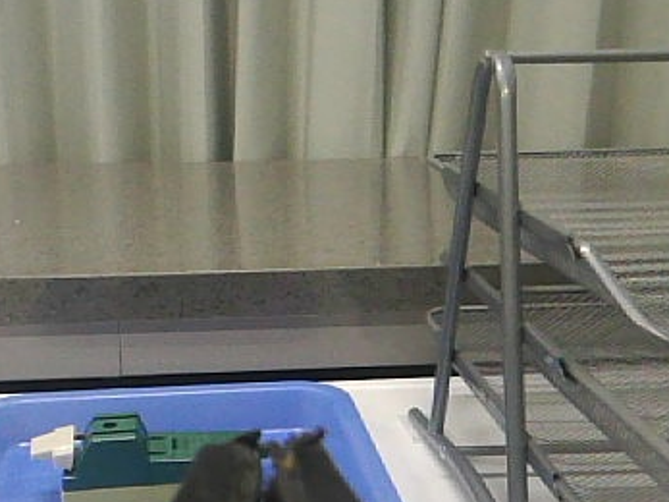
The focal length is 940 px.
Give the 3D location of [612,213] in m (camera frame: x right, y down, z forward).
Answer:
(0.179, -0.024, 0.633)

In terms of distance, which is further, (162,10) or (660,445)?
(162,10)

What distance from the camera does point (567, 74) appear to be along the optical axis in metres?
1.323

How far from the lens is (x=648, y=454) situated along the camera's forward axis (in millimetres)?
364

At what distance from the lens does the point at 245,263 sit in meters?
0.752

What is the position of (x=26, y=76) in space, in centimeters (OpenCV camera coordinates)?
(-40.5, -23.0, 122.8)

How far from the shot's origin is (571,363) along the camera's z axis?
432mm

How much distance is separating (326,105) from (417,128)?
0.429 ft

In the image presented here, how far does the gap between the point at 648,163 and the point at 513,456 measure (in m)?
0.312

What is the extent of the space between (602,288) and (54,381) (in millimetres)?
479

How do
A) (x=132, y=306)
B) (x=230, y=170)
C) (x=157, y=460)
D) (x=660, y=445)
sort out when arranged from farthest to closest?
(x=230, y=170) > (x=132, y=306) > (x=157, y=460) > (x=660, y=445)

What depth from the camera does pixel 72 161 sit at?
126.1 centimetres

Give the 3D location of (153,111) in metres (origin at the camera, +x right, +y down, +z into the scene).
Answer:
(-0.245, -0.189, 1.272)

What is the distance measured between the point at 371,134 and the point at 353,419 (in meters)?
0.720

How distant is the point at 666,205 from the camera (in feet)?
2.170

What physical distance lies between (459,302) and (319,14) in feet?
2.366

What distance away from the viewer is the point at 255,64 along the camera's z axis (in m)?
1.253

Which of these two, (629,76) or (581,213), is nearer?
(581,213)

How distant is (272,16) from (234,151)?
0.182 m

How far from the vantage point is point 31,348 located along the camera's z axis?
727 mm

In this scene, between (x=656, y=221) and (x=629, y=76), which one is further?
(x=629, y=76)

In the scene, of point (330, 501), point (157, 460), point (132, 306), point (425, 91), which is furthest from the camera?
point (425, 91)

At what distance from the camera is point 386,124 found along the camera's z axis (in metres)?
1.311
